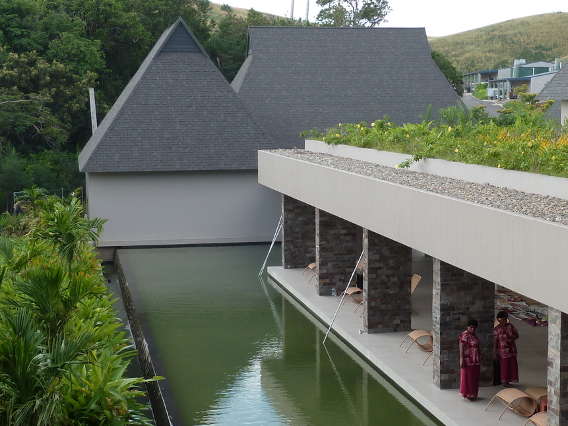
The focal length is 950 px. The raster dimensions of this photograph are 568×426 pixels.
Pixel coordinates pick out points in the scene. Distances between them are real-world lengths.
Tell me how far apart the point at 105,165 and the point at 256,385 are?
18195 millimetres

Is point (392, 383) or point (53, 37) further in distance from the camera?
point (53, 37)

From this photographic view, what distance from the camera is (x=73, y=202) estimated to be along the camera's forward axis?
2215 cm

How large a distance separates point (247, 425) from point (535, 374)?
5.05 m

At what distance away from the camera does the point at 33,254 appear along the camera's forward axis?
58.9ft

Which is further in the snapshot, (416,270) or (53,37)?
(53,37)

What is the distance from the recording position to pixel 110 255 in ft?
104

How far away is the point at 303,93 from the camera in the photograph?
37.9 m

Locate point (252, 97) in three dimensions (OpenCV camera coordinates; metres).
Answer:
(-1.24, -4.55, 37.65)

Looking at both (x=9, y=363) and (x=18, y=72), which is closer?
(x=9, y=363)

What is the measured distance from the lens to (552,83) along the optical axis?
2481cm

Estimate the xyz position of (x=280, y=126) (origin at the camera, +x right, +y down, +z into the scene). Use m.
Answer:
(-0.12, -3.36, 37.08)

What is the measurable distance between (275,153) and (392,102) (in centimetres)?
1135

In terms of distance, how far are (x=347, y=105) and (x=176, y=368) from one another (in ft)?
74.6

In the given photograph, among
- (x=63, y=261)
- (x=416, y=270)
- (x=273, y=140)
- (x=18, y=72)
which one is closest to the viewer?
(x=63, y=261)

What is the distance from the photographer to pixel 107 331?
43.0 ft

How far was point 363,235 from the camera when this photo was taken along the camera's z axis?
19.6 m

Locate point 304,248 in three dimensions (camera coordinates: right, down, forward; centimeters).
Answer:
(58, 102, 2690)

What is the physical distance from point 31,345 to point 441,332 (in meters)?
7.08

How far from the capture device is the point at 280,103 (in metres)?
37.6

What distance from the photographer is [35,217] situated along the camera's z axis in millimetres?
29184

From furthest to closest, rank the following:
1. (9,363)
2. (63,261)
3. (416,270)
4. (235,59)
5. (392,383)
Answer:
(235,59) → (416,270) → (63,261) → (392,383) → (9,363)

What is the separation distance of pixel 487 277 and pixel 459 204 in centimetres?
128
